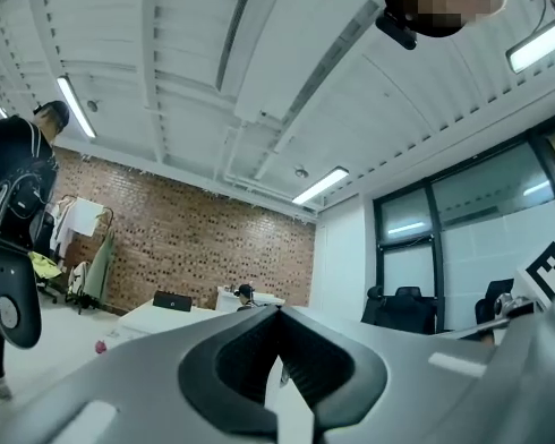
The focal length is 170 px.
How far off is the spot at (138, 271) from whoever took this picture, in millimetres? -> 2105 millimetres
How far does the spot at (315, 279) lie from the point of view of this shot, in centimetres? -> 319.1 centimetres
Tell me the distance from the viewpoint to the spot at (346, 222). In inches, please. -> 113.1 inches
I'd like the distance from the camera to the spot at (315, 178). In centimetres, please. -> 286.9 centimetres
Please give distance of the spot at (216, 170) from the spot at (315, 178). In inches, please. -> 63.8 inches
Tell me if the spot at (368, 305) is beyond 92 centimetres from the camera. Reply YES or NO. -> YES
